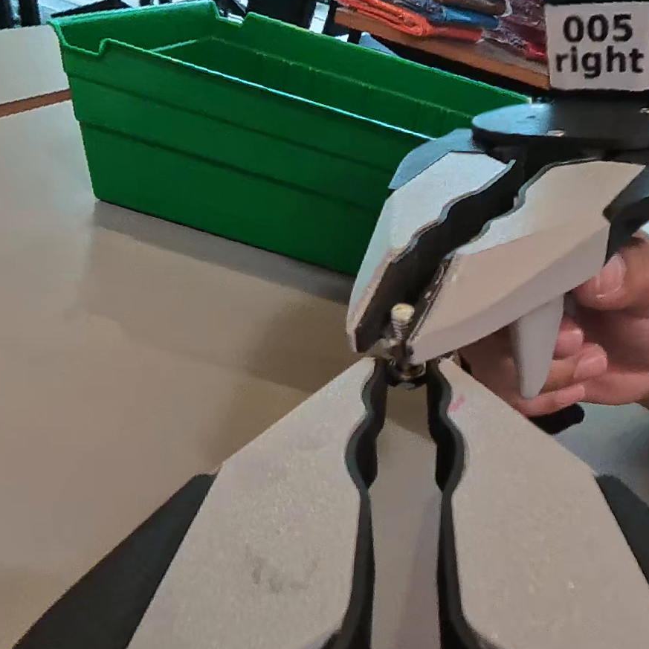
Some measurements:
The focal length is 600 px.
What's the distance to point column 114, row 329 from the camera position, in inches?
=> 12.9 in
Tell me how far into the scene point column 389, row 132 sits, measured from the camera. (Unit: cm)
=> 35.3 cm
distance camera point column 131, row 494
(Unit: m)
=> 0.237 m
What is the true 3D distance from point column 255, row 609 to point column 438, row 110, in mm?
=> 521 mm
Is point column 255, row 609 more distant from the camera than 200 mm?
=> nope
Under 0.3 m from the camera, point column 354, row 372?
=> yep
